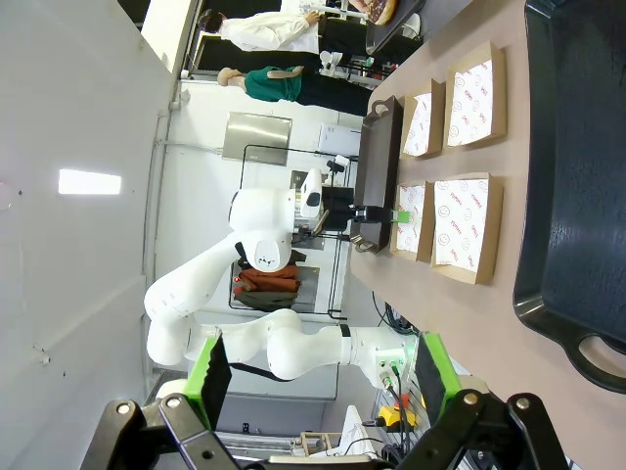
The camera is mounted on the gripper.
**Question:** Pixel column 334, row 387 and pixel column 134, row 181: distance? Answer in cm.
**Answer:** 351.6 cm

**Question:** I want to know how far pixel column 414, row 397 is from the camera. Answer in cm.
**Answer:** 86.2 cm

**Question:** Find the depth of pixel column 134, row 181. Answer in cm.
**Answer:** 323.6 cm

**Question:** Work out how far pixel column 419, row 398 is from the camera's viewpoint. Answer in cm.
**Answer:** 83.5 cm

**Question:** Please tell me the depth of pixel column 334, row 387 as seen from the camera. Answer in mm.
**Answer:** 4484 mm

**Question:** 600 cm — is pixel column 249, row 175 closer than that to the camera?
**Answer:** Yes

